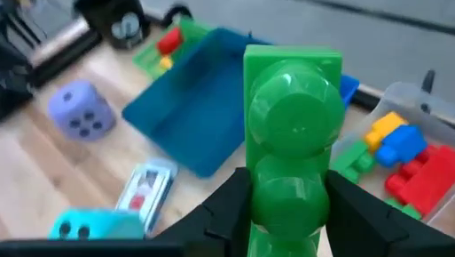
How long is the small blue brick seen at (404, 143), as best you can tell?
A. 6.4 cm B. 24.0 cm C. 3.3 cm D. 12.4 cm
A
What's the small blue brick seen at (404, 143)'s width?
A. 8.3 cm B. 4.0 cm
B
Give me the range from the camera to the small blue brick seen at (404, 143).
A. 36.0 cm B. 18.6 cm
A
